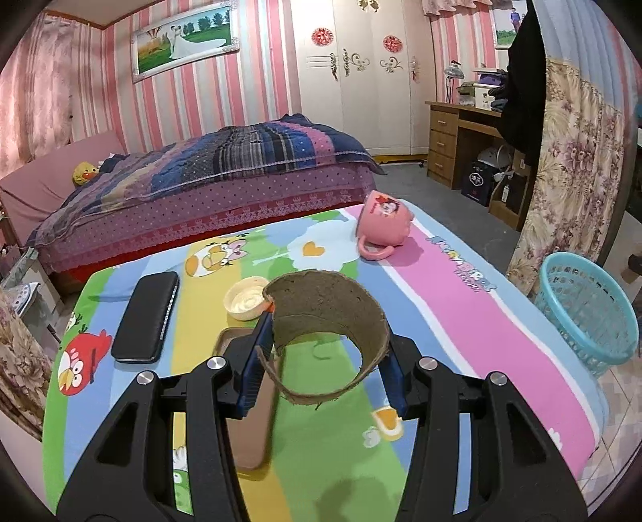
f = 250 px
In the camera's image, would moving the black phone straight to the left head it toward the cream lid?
no
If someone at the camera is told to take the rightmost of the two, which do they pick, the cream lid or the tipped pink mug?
the tipped pink mug
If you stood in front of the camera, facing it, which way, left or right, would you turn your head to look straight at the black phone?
right
